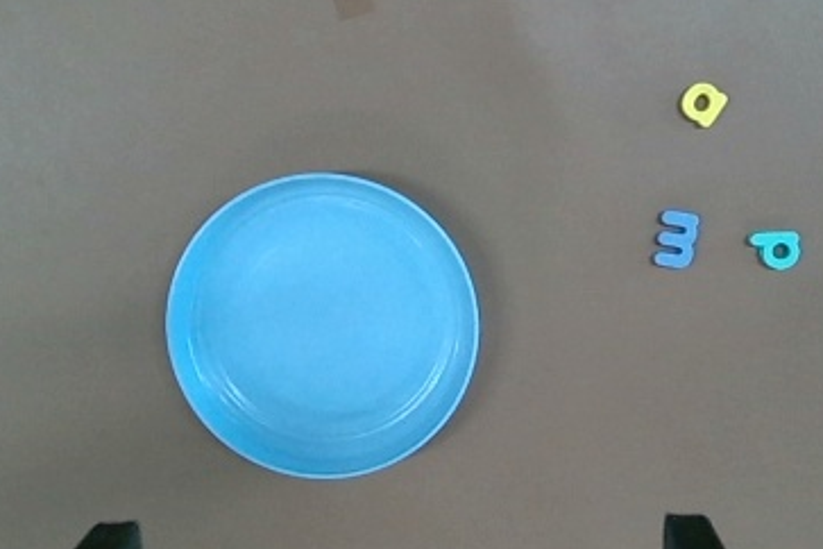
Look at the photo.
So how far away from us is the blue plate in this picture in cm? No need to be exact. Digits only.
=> 57
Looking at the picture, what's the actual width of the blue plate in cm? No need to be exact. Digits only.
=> 20
